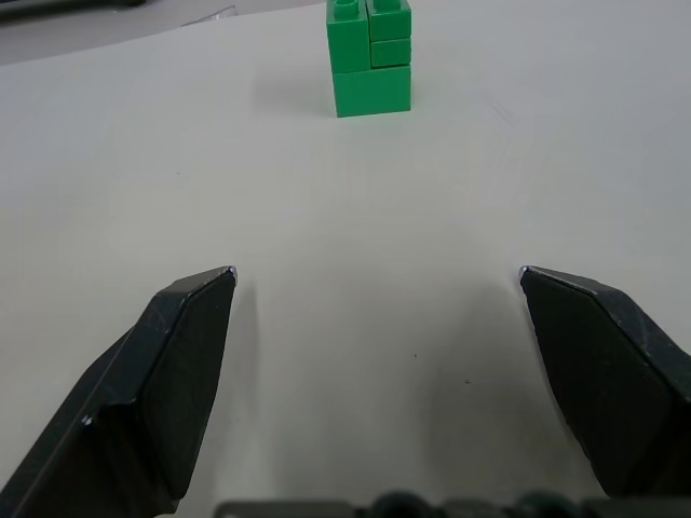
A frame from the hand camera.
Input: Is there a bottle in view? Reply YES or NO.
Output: NO
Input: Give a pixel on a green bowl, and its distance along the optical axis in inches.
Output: This photo doesn't show any green bowl.
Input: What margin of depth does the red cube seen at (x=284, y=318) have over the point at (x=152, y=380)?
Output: I can't tell, because I don't see any red cube.
